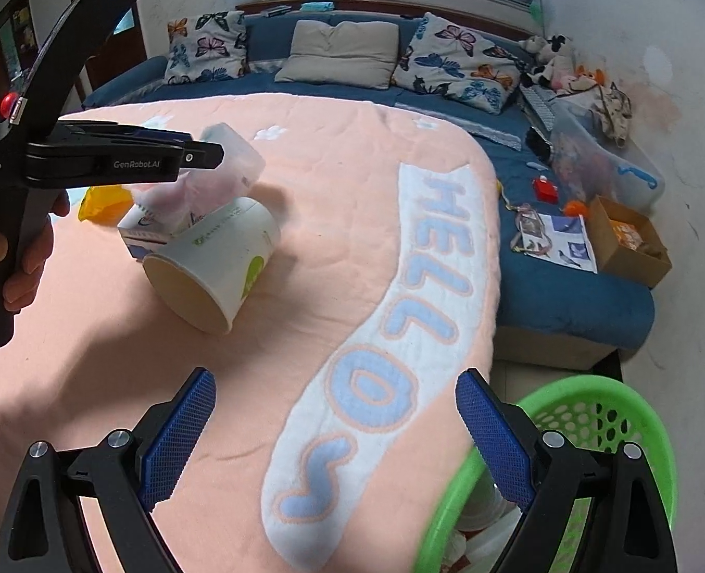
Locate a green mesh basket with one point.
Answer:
(588, 406)

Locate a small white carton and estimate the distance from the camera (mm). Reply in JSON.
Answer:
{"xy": [145, 236], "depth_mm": 214}

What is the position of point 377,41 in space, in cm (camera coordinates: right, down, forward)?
(14.8, -125.4, 129.7)

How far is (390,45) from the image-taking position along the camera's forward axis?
131.2 centimetres

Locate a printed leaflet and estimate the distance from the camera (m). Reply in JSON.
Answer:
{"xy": [559, 240], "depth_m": 0.717}

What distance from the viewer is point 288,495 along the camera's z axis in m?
0.151

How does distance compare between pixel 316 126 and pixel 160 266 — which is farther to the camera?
pixel 316 126

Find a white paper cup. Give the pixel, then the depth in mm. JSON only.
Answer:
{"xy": [215, 268], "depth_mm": 174}

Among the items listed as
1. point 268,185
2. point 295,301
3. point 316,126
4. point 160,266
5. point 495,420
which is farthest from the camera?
point 316,126

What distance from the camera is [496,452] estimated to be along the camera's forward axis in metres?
0.078

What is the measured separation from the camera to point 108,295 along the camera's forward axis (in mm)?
221

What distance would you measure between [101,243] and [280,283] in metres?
0.213

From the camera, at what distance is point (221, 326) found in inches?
7.59

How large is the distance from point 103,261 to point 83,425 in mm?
163

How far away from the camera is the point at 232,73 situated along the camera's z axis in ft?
4.786

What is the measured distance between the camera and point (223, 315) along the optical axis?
0.181 meters

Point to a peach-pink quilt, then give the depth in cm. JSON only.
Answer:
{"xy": [332, 166], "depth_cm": 33.4}

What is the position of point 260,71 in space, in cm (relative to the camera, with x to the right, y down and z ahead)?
(-53.4, -128.0, 154.2)

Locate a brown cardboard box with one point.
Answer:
(627, 240)

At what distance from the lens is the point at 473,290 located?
245 millimetres

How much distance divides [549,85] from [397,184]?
1.461 metres

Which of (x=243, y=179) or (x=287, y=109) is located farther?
(x=287, y=109)

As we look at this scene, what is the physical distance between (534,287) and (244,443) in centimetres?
68.2
